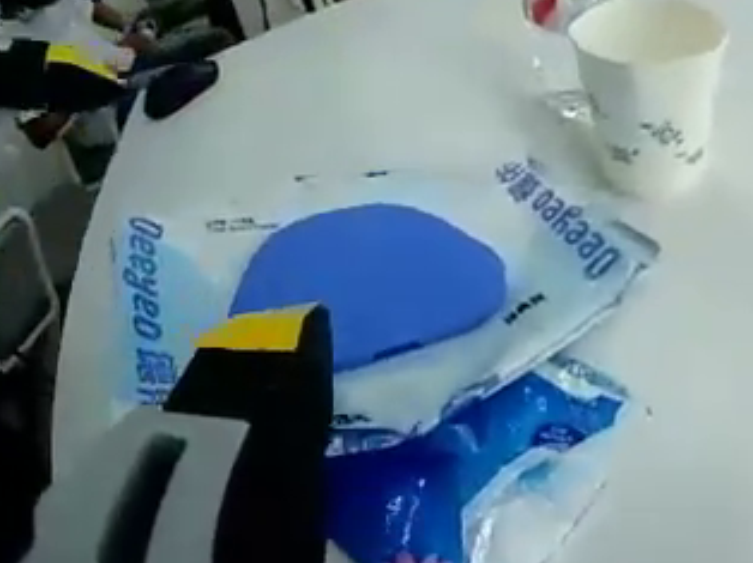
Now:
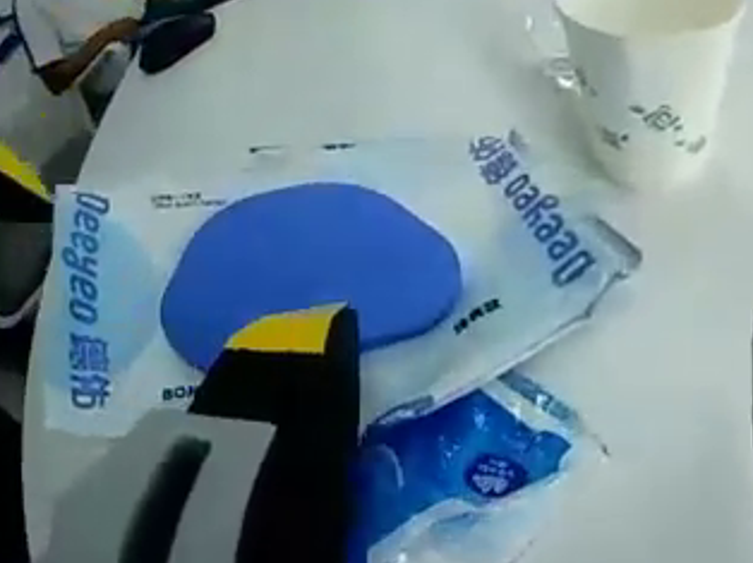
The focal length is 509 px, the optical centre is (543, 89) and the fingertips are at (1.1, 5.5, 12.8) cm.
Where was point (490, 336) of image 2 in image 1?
[537, 324]
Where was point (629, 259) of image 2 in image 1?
[649, 251]
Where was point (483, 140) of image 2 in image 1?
[506, 165]
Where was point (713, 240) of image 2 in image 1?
[716, 234]
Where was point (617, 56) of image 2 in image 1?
[626, 81]
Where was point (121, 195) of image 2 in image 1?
[174, 221]
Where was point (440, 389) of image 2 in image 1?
[501, 370]
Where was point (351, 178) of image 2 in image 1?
[395, 199]
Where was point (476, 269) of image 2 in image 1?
[518, 270]
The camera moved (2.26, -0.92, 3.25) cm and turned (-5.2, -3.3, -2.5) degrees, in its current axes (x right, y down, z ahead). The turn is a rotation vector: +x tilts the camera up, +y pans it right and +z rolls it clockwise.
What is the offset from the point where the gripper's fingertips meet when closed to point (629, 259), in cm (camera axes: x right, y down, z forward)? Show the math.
Same point in image 1: (649, 251)
Lens distortion: small
With the camera's turn undone = (649, 251) rotated by (5.2, 3.3, 2.5) degrees = (671, 208)
Disparity in y = 208 - 259 = -51 px
Pixels from centre = 208 - 89 = 119 px
Depth = (focal length · move down - pixels from centre · move ahead) / disparity = (509 · (-0.92) - 119 · 3.25) / (-51) = (-468.28 - 386.75) / (-51) = -855.03 / (-51) = 16.8 cm
Right of the camera ≈ 3.0 cm
Down from the camera ≈ 5.9 cm
Offset = (right, down, depth) - fingertips = (3.0, 5.9, 16.8) - (1.1, 5.5, 12.8) = (1.9, 0.4, 4.0) cm
If I closed now, would that point be between the fingertips? no
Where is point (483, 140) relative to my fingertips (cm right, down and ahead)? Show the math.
Same point in image 1: (506, 165)
Lens distortion: small
With the camera's turn undone = (506, 165) rotated by (5.2, 3.3, 2.5) degrees = (533, 117)
Disparity in x = 533 - 483 = 50 px
Pixels from centre = 533 - 543 = -10 px
Depth = (focal length · move right - pixels from centre · move ahead) / disparity = (509 · 2.26 - (-10) · 3.25) / 50 = (1150.34 - (-32.5)) / 50 = 1182.84 / 50 = 23.7 cm
Right of the camera = (x - centre x) · depth / focal length = (483 - 543) · 23.7 / 509 = -2.8 cm
Down from the camera = (y - centre y) · depth / focal length = (140 - 89) · 23.7 / 509 = 2.4 cm
Offset = (right, down, depth) - fingertips = (-2.8, 2.4, 23.7) - (1.1, 5.5, 12.8) = (-3.9, -3.1, 10.9) cm
If I closed now, would that point be between the fingertips? no
